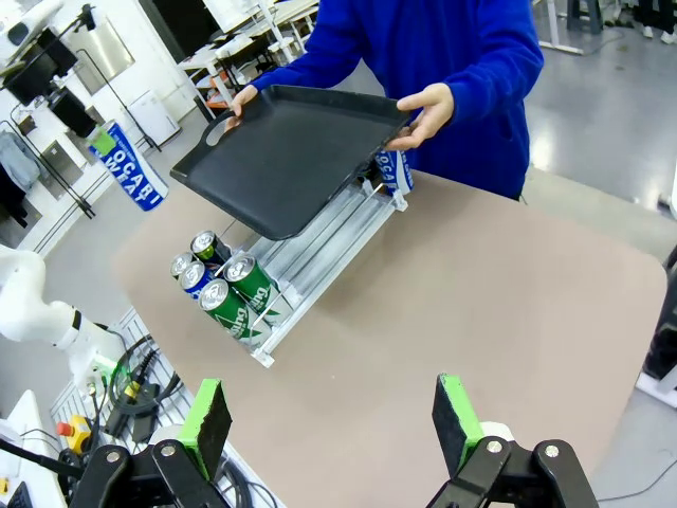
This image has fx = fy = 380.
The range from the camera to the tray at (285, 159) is 0.59 m.
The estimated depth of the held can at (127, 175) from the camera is 0.44 m.
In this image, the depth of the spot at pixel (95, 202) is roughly 3.73 m.
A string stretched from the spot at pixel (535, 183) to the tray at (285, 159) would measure 1.57 m.
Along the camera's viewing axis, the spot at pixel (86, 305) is 2.56 m out.
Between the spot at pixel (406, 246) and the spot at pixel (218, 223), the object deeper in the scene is the spot at pixel (218, 223).
